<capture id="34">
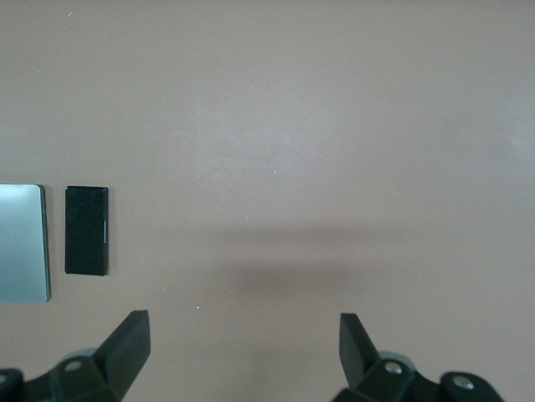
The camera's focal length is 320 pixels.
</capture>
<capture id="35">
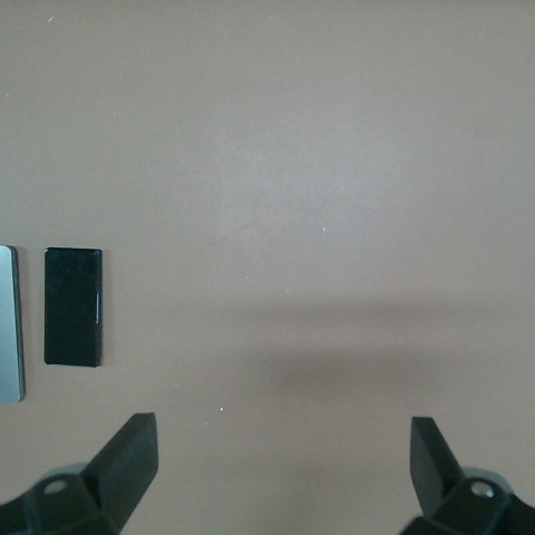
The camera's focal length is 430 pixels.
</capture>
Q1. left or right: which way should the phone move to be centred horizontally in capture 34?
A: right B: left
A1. A

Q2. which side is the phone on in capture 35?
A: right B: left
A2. B

